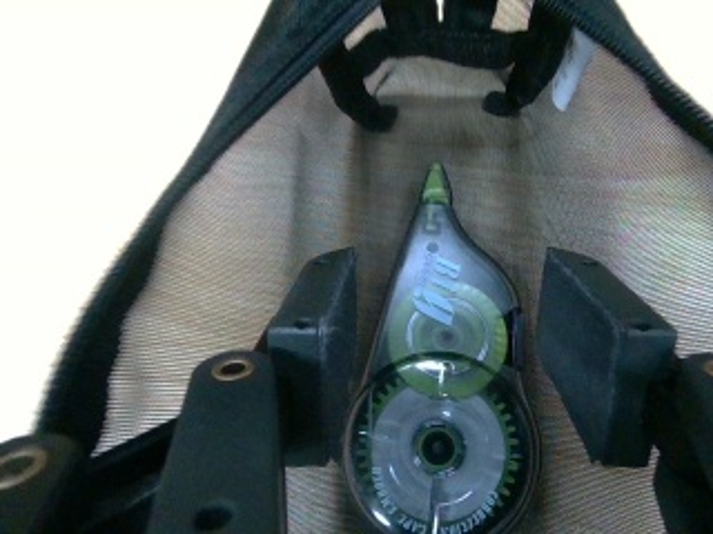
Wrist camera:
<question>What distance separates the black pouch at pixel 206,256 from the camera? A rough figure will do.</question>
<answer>157mm</answer>
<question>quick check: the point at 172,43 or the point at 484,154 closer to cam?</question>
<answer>The point at 484,154</answer>
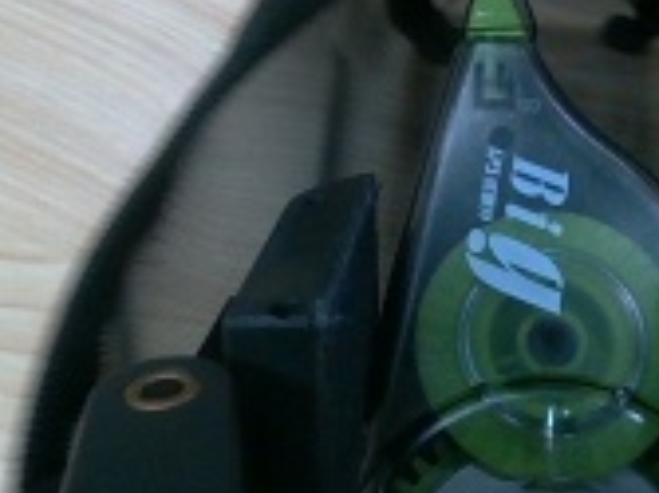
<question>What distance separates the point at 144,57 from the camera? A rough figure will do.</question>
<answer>204mm</answer>
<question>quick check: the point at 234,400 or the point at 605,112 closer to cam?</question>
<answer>The point at 234,400</answer>
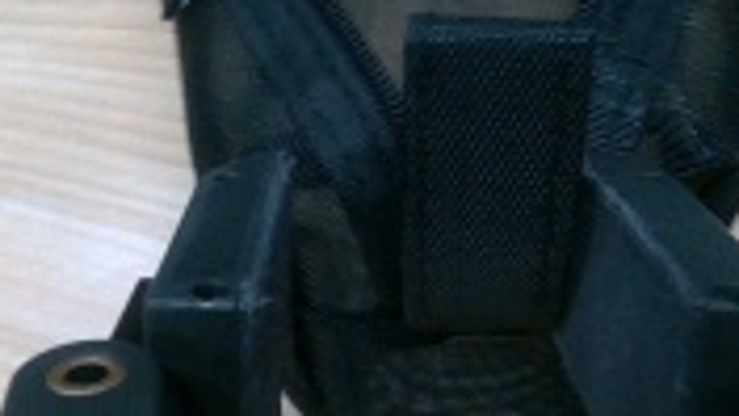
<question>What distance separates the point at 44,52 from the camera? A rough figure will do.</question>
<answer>229mm</answer>
